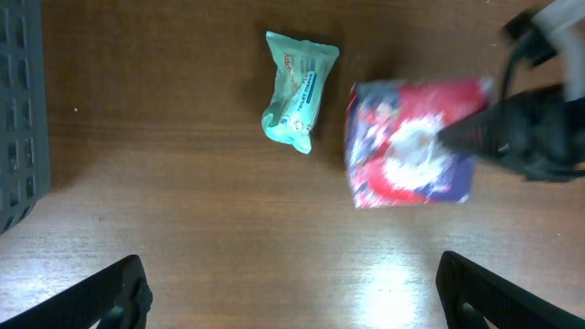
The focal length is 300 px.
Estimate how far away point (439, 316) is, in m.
0.44
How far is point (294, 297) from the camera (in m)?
0.40
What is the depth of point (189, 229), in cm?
36.9
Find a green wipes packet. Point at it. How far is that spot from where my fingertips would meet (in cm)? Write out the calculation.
Where the fingertips would meet: at (290, 270), depth ≈ 9.5 cm
Green wipes packet: at (305, 58), depth ≈ 31.3 cm
Ahead = object depth - fingertip depth = 31.3 - 9.5 = 21.8 cm
Right of the fingertips ≈ 1.4 cm
Down from the fingertips ≈ -14.6 cm
Total distance = √(ahead² + right² + down²) = √(21.8² + 1.4² + (-14.6)²) = 26.3 cm
